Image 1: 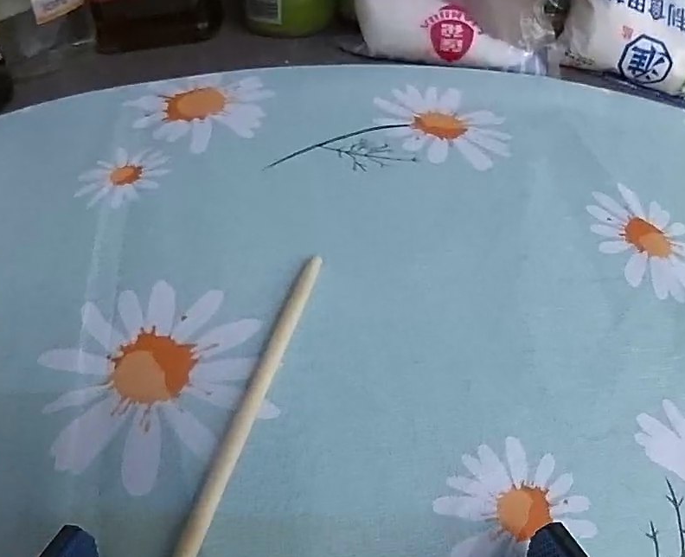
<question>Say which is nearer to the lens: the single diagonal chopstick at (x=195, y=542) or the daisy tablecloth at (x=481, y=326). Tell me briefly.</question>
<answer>Closer: the single diagonal chopstick</answer>
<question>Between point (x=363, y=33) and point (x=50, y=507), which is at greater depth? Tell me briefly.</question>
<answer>Point (x=363, y=33), I'd say.</answer>
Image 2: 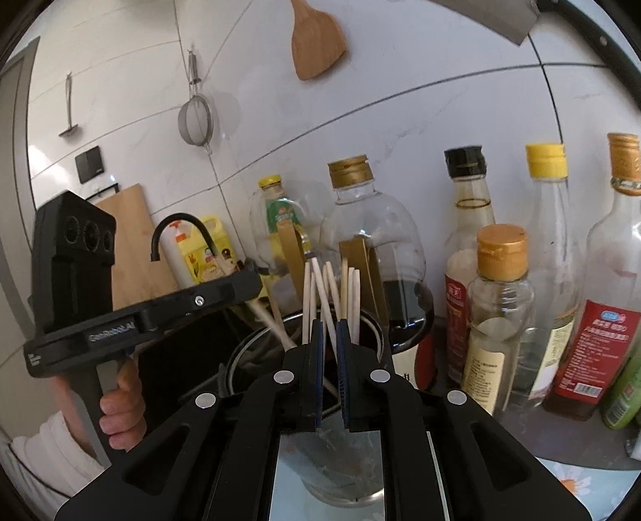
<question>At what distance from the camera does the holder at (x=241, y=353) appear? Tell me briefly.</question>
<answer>Close to 6.4 in.</answer>
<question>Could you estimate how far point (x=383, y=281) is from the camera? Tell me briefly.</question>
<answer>Point (x=383, y=281) sits about 7.8 in away.</answer>
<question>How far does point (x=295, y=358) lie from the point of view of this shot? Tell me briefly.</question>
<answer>Close to 3.6 in.</answer>
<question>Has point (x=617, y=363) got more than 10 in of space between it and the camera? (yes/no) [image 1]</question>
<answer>No.</answer>
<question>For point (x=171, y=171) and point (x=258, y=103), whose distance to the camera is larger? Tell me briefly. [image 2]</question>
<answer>Point (x=171, y=171) is further.</answer>
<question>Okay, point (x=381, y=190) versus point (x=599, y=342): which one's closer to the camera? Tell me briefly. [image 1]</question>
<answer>Point (x=599, y=342) is closer to the camera.</answer>
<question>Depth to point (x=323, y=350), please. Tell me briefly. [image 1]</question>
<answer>It's about 5.6 in away.</answer>
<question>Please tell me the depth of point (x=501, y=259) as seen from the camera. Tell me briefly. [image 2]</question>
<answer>4.4 in or so.</answer>
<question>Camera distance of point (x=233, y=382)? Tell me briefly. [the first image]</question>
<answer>About 5.3 in.</answer>
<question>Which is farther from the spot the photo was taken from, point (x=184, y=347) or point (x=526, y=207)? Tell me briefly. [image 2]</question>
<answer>It's point (x=184, y=347).</answer>
